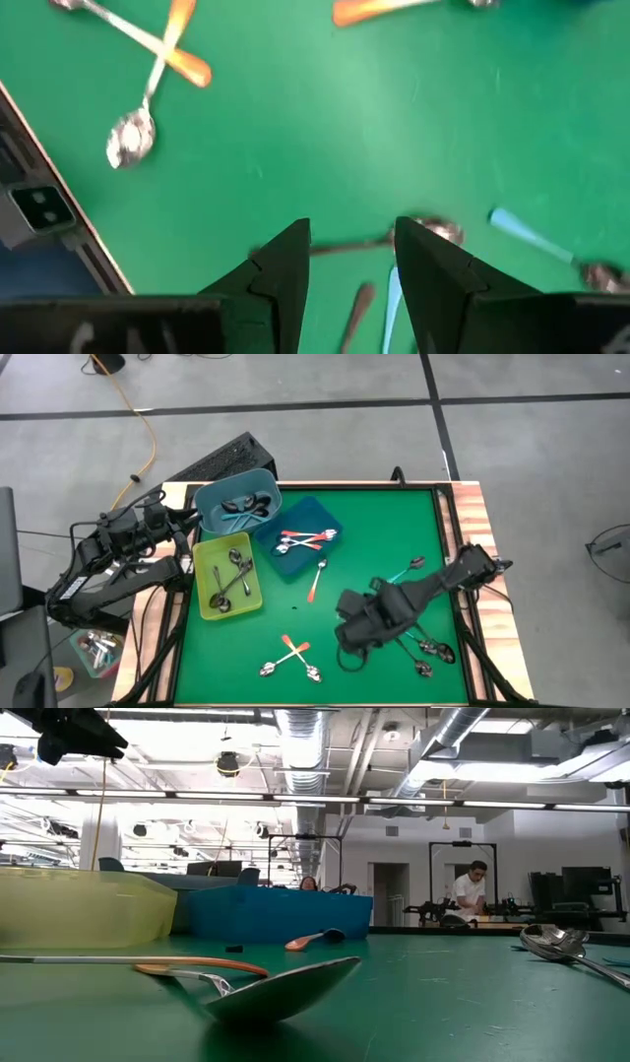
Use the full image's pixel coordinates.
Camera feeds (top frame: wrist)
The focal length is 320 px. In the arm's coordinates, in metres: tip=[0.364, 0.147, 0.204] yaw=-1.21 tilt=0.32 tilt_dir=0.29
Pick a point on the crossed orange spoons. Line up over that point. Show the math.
Crossed orange spoons: pixel (163, 52)
Spot straight below the gripper: (323, 186)
Gap right in the picture ≈ -0.149 m
Gap up in the picture ≈ 0.124 m
Picture right, in the arm's axes = (cos(yaw), sin(yaw)) = (cos(-1.21), sin(-1.21)) = (0.353, -0.936)
Picture up, in the arm's axes = (-sin(yaw), cos(yaw)) = (0.936, 0.353)
Move = gap right × picture right + gap up × picture up = -0.149 × (0.353, -0.936) + 0.124 × (0.936, 0.353) = (0.063, 0.183) m
Target = tip + move = (0.364, 0.147) + (0.063, 0.183) = (0.427, 0.330) m
Distance to move = √(0.063² + 0.183²) = 0.194 m
Lined up before the move (within 0.02 m)? 0.194 ≥ 0.02, so no
